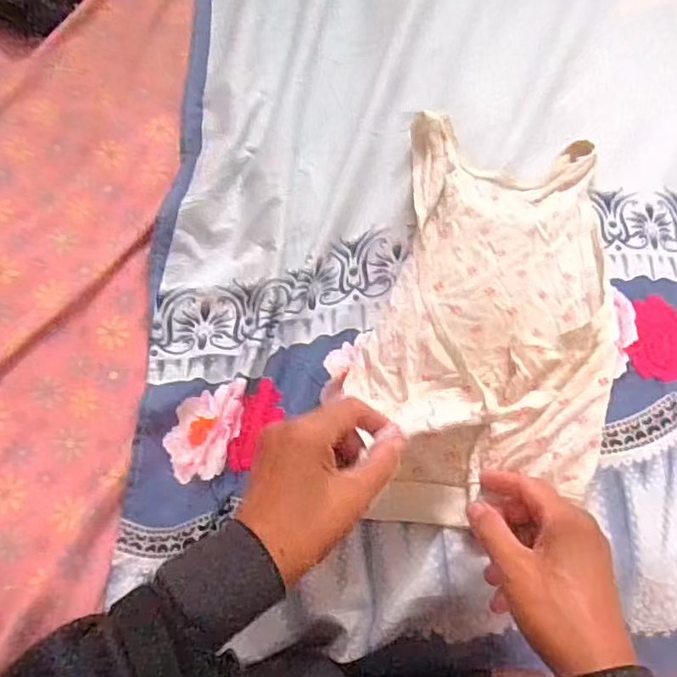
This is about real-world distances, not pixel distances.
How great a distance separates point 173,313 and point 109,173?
0.156 meters

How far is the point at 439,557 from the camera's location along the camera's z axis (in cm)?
44.7

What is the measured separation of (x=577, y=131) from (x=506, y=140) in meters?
0.074

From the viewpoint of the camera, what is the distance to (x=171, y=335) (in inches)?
20.63

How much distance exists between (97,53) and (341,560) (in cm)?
53.4

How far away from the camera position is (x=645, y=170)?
22.67 inches

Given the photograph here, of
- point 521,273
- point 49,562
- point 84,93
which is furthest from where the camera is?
point 84,93

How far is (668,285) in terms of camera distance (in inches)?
21.14

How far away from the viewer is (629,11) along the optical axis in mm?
671

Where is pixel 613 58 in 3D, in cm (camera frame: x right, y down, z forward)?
(28.7, -29.2, 63.8)

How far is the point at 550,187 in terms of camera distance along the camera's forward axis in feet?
1.781

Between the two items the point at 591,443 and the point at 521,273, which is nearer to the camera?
the point at 591,443

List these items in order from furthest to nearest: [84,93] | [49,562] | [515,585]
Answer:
[84,93], [49,562], [515,585]

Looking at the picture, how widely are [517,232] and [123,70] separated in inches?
16.42

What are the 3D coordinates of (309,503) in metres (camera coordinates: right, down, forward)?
(-0.017, 0.096, 0.356)

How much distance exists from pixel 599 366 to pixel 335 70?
401 millimetres

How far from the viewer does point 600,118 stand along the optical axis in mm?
594

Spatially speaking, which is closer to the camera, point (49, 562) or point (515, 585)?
point (515, 585)

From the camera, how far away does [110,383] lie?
1.671ft

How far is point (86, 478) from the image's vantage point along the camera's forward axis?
0.479 m

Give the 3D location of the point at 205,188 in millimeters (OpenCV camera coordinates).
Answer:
(-122, -137, 561)

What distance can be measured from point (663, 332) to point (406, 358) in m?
0.219

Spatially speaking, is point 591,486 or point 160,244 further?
point 160,244
